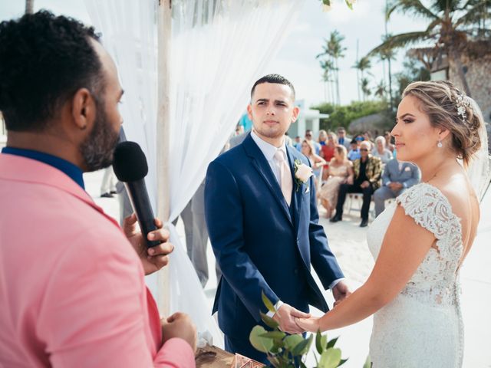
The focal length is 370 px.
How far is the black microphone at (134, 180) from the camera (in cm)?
126.8
